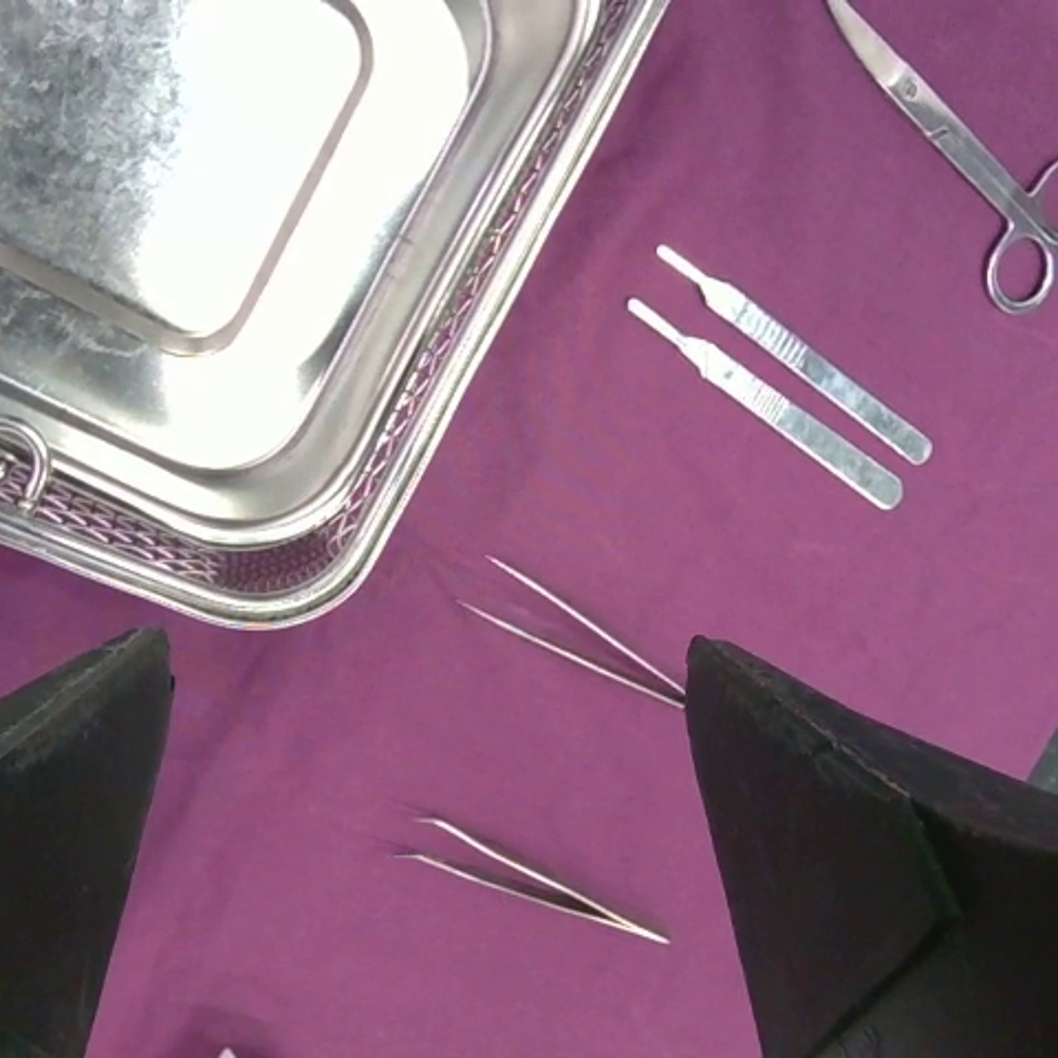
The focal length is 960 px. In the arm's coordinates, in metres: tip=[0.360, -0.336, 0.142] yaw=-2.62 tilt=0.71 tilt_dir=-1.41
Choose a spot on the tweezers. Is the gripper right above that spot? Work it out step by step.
Tweezers: pixel (534, 887)
Going straight down, the gripper lands at: (356, 570)
Gap right in the picture ≈ 0.072 m
Gap up in the picture ≈ -0.133 m
Picture right, in the arm's axes = (cos(yaw), sin(yaw)) = (cos(-2.62), sin(-2.62)) = (-0.867, -0.498)
Picture up, in the arm's axes = (-sin(yaw), cos(yaw)) = (0.498, -0.867)
Move = gap right · picture right + gap up · picture up = 0.072 · (-0.867, -0.498) + (-0.133) · (0.498, -0.867) = (-0.129, 0.079) m
Target = tip + move = (0.360, -0.336) + (-0.129, 0.079) = (0.231, -0.257) m
Distance to move = √((-0.129)² + 0.079²) = 0.151 m
Lined up (within 0.02 m)? 0.151 ≥ 0.02, so no
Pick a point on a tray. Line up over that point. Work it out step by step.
Tray: pixel (67, 258)
Going straight down, the gripper lands at: (356, 570)
Gap right in the picture ≈ -0.056 m
Gap up in the picture ≈ 0.066 m
Picture right, in the arm's axes = (cos(yaw), sin(yaw)) = (cos(-2.62), sin(-2.62)) = (-0.867, -0.498)
Picture up, in the arm's axes = (-sin(yaw), cos(yaw)) = (0.498, -0.867)
Move = gap right · picture right + gap up · picture up = -0.056 · (-0.867, -0.498) + 0.066 · (0.498, -0.867) = (0.081, -0.029) m
Target = tip + move = (0.360, -0.336) + (0.081, -0.029) = (0.441, -0.365) m
Distance to move = √(0.081² + (-0.029)²) = 0.086 m
Already lined up (within 0.02 m)? 0.086 ≥ 0.02, so no
